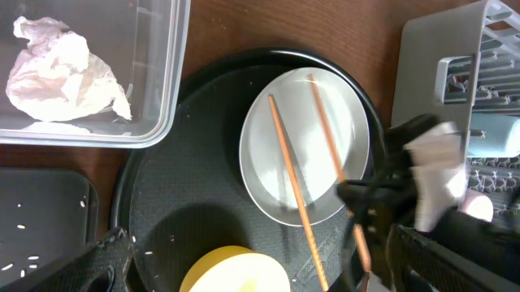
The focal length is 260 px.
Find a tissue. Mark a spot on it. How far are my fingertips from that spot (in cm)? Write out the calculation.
Where the fingertips would meet: pixel (257, 240), depth ≈ 9.5 cm
Tissue: pixel (60, 73), depth ≈ 16.7 cm
Ahead = object depth - fingertip depth = 16.7 - 9.5 = 7.2 cm
Right of the fingertips ≈ -12.7 cm
Down from the fingertips ≈ -8.1 cm
Straight-line distance = √(ahead² + right² + down²) = √(7.2² + (-12.7)² + (-8.1)²) = 16.7 cm
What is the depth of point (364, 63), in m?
0.38
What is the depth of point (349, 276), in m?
0.39
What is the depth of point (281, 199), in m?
0.33
